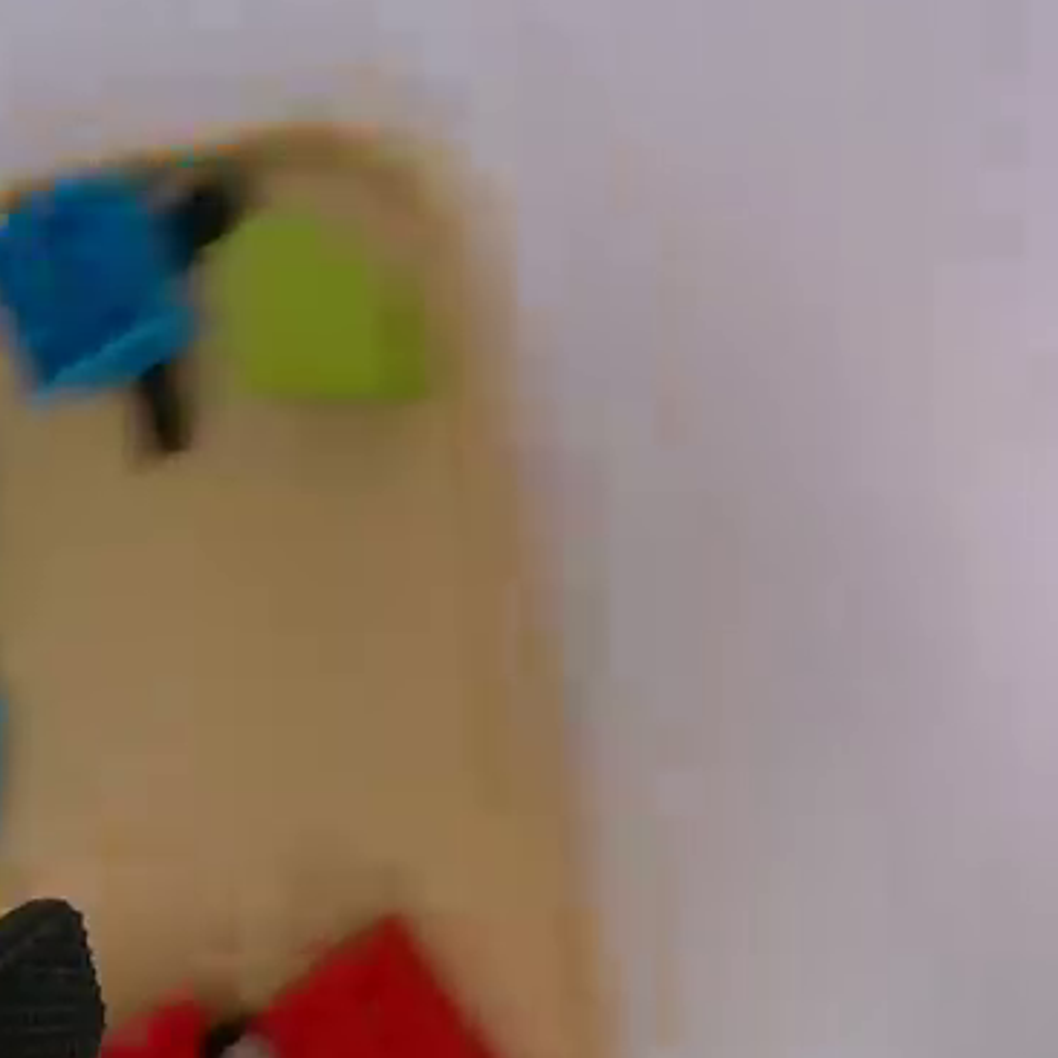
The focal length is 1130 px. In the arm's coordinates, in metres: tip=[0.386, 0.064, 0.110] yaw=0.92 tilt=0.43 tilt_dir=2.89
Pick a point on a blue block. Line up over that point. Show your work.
Blue block: pixel (79, 270)
Where the gripper would land: (758, 679)
Offset right in the picture ≈ -0.123 m
Offset up in the picture ≈ 0.081 m
Picture right, in the arm's axes = (cos(yaw), sin(yaw)) = (cos(0.92), sin(0.92)) = (0.606, 0.796)
Picture up, in the arm's axes = (-sin(yaw), cos(yaw)) = (-0.796, 0.606)
Move = offset right * picture right + offset up * picture up = -0.123 * (0.606, 0.796) + 0.081 * (-0.796, 0.606) = (-0.139, -0.049) m
New position = tip + move = (0.386, 0.064) + (-0.139, -0.049) = (0.247, 0.015) m
Distance to move = sqrt((-0.139)^2 + (-0.049)^2) = 0.147 m
Already lined up (within 0.02 m)? 0.147 >= 0.02, so no
